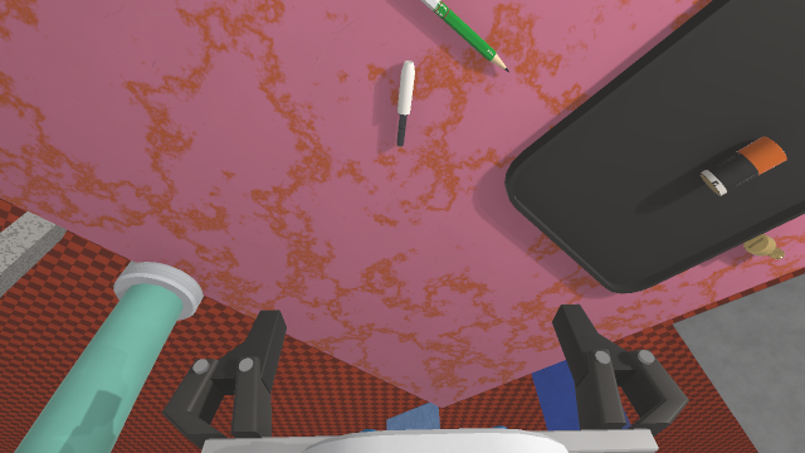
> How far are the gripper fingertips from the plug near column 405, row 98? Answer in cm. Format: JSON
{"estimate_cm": 19.0}
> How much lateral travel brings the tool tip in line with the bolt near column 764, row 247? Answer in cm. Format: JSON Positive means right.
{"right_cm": 37.2}
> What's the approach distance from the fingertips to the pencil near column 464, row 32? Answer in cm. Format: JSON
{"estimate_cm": 19.4}
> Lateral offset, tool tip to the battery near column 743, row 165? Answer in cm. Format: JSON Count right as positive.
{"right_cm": 28.5}
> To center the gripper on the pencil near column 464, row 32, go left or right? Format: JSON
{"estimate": "right"}
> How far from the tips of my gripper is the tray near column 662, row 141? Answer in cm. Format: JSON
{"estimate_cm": 29.6}
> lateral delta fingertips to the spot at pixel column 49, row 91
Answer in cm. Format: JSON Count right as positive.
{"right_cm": -28.2}
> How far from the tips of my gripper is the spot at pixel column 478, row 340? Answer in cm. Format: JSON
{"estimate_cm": 41.1}
